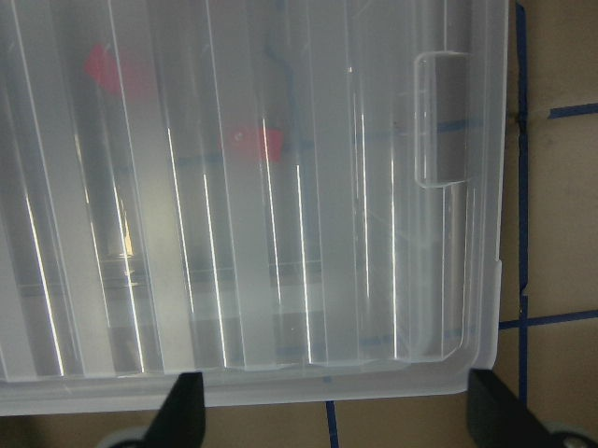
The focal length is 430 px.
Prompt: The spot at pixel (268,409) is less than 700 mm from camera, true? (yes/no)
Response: yes

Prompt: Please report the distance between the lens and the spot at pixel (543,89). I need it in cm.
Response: 44.6 cm

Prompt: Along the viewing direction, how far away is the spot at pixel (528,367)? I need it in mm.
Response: 518 mm

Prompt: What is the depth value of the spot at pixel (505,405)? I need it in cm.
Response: 12.0 cm

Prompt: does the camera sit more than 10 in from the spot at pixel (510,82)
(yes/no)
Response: yes

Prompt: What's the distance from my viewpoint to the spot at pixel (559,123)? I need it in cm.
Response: 45.4 cm

